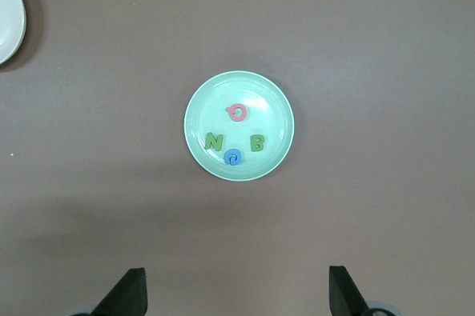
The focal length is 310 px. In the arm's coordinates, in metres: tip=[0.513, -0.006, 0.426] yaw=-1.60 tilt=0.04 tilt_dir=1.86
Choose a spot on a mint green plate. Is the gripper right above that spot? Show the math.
Mint green plate: pixel (239, 116)
Where the gripper would land: (259, 162)
Offset right in the picture: about -0.037 m
Offset up in the picture: about 0.085 m
Picture right, in the arm's axes = (cos(yaw), sin(yaw)) = (cos(-1.60), sin(-1.60)) = (-0.029, -1.000)
Picture up, in the arm's axes = (-sin(yaw), cos(yaw)) = (1.000, -0.029)
Move = offset right * picture right + offset up * picture up = -0.037 * (-0.029, -1.000) + 0.085 * (1.000, -0.029) = (0.086, 0.035) m
New position = tip + move = (0.513, -0.006) + (0.086, 0.035) = (0.599, 0.029) m
Distance to move = sqrt(0.086^2 + 0.035^2) = 0.093 m
Lined up (within 0.02 m)? 0.093 >= 0.02, so no
